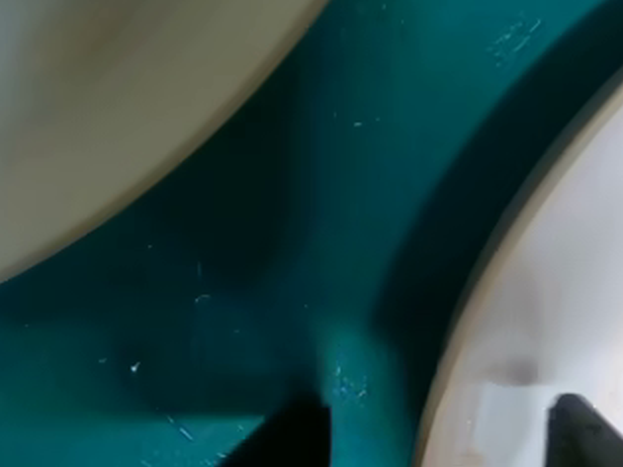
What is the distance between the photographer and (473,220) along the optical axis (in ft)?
0.314

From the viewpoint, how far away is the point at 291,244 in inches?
3.83

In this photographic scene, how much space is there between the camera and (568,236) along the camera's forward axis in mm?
92

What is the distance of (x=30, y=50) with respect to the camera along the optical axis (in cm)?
8.5

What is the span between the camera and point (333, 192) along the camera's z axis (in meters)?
0.095

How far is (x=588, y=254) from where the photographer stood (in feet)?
0.304

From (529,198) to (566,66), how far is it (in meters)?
0.020

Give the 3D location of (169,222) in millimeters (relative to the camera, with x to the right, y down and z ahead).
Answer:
(-19, -2, 96)

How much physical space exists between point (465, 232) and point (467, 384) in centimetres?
2.4

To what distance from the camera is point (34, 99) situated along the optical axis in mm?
86

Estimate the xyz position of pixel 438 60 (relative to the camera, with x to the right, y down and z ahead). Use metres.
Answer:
(0.018, -0.024, 0.088)

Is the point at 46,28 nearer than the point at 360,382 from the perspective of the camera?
Yes

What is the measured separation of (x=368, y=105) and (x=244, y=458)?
4.8cm

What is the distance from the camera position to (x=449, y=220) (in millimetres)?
96

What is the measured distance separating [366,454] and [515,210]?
0.048 meters

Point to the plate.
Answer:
[42, 56]
